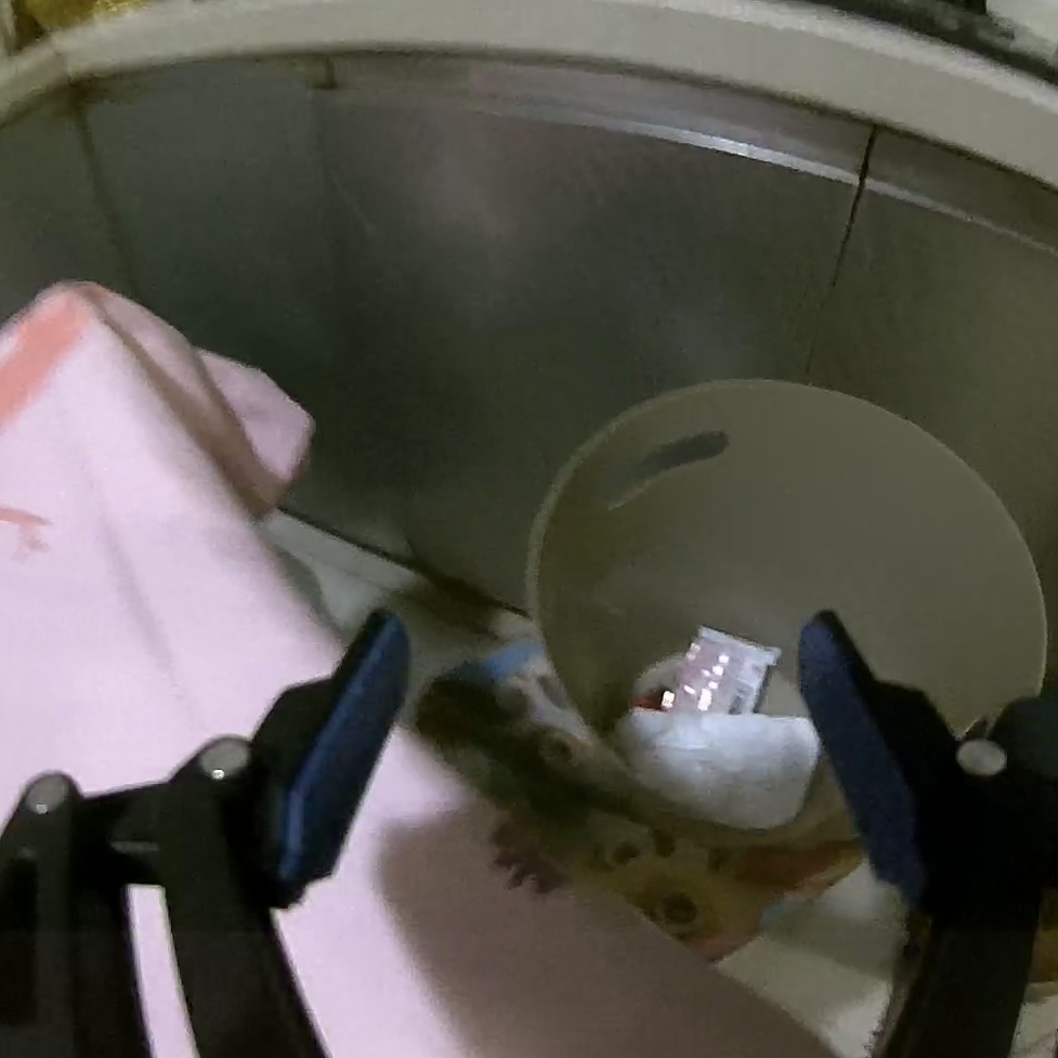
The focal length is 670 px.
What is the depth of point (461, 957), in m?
0.126
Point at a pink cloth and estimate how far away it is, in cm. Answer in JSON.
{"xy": [51, 647], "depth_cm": 16.4}
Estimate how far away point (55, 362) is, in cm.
24.1
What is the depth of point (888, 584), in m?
0.327
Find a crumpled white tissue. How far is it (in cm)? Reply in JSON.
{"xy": [722, 760], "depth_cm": 37.3}
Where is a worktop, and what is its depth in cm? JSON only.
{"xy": [592, 18], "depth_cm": 29.9}
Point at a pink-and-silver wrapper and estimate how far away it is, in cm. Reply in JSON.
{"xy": [728, 668], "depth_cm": 41.0}
